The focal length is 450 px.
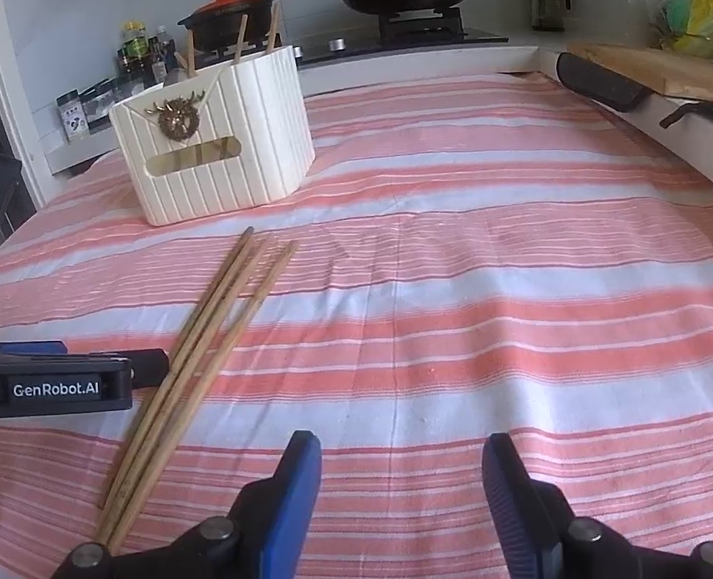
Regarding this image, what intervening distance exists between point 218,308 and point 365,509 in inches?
6.20

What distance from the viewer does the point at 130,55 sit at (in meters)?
1.06

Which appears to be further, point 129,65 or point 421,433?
point 129,65

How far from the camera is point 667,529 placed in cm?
10.8

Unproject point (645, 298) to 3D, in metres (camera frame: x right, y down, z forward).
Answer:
(0.148, 0.003, 0.199)

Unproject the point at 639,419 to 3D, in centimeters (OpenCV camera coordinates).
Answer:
(11.1, 5.0, 14.7)

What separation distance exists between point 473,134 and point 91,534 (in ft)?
1.47

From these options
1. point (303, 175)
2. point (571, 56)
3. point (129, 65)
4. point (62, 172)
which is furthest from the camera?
point (129, 65)

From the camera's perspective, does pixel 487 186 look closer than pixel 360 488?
No

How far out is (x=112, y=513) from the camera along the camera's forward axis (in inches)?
6.14

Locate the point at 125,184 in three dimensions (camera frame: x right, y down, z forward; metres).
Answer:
(-0.325, -0.151, 0.563)

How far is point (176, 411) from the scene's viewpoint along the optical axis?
201mm

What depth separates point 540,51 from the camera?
653mm

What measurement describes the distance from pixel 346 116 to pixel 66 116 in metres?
0.71

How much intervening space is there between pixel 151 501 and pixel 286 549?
12.0cm

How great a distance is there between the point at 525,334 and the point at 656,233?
0.14m

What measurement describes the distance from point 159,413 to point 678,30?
0.92 m

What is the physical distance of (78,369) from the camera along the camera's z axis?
14.4 cm

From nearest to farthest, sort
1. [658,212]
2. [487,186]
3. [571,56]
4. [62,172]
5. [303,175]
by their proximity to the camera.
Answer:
[658,212] → [487,186] → [303,175] → [571,56] → [62,172]

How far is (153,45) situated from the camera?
3.609ft

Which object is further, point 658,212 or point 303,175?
point 303,175

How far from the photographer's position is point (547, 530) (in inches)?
2.74

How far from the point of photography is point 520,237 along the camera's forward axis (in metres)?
0.27
